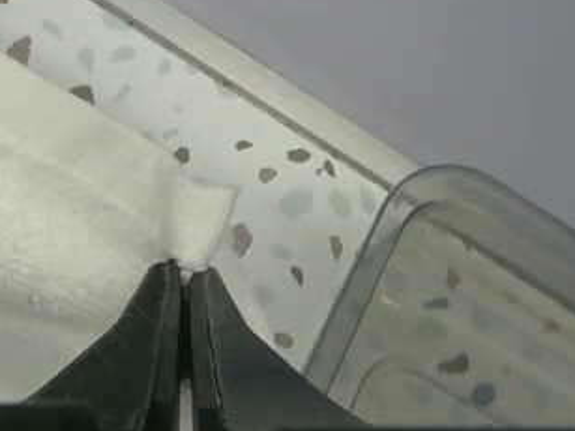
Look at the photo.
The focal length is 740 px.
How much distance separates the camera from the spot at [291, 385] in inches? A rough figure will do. 3 inches.
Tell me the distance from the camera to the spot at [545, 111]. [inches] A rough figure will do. 14 inches.
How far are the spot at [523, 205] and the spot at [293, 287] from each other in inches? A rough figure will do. 5 inches.
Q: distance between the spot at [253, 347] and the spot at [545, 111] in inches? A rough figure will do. 11 inches.
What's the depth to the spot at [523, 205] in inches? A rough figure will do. 14 inches.
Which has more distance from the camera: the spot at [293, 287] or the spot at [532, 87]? The spot at [293, 287].
